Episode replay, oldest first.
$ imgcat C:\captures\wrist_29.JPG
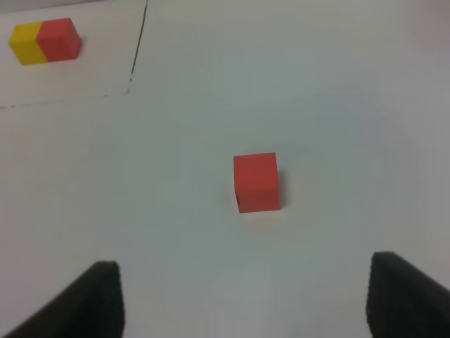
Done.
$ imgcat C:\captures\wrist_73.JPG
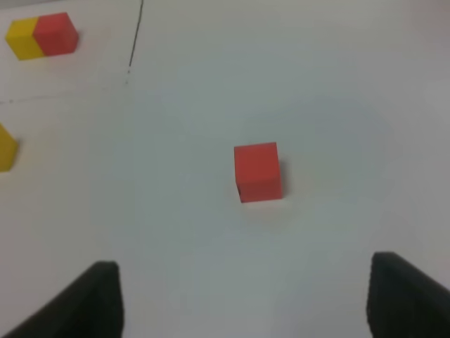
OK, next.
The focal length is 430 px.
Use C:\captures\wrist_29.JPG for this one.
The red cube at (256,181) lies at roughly 36.7 cm from the camera.
